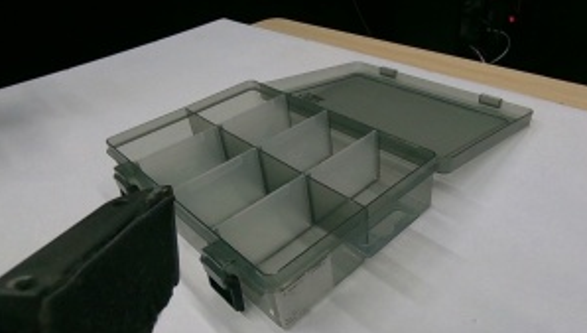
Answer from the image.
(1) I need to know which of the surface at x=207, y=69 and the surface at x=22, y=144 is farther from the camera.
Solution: the surface at x=207, y=69
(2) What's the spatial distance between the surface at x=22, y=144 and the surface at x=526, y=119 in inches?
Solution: 18.1 inches
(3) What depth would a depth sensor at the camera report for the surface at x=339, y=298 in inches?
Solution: 8.9 inches
